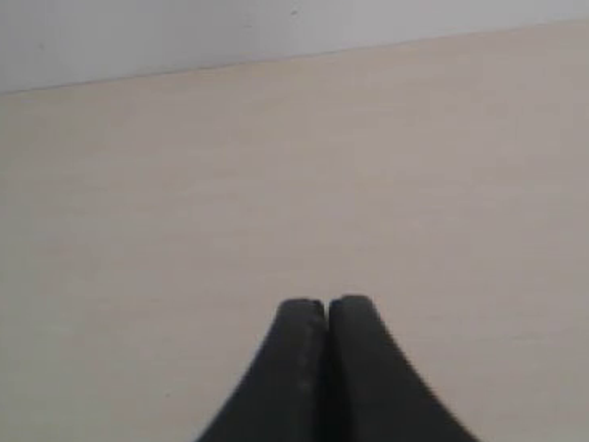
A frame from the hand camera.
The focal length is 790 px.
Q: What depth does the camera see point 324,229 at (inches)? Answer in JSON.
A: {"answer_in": 19.5}
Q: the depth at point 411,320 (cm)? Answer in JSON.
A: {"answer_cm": 41.7}
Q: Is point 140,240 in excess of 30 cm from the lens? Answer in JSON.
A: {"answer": true}
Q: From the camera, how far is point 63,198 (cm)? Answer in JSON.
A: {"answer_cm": 58.4}
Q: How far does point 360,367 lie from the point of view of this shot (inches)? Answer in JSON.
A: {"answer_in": 3.8}
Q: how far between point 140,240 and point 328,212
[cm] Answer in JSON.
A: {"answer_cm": 12.4}
